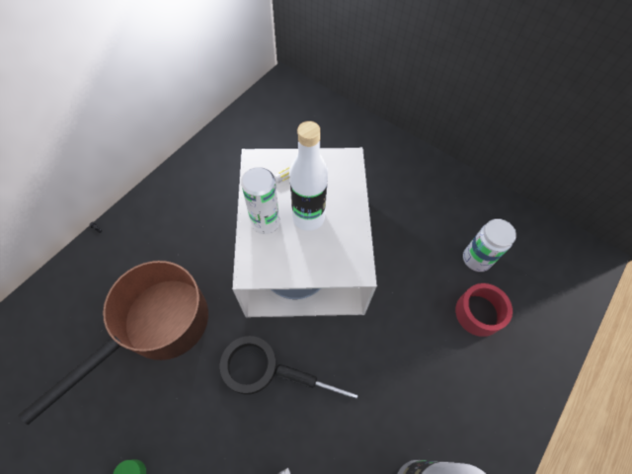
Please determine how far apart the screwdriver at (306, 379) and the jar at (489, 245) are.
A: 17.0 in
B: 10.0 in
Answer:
A
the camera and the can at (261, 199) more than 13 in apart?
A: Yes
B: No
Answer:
A
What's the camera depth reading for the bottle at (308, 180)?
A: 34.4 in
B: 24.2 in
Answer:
B
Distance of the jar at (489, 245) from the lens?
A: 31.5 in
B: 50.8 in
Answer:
A
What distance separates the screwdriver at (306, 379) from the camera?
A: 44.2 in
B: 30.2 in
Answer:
B
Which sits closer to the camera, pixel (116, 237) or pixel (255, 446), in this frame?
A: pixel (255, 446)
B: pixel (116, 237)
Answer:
A
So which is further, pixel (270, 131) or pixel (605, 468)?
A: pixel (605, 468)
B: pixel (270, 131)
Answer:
A
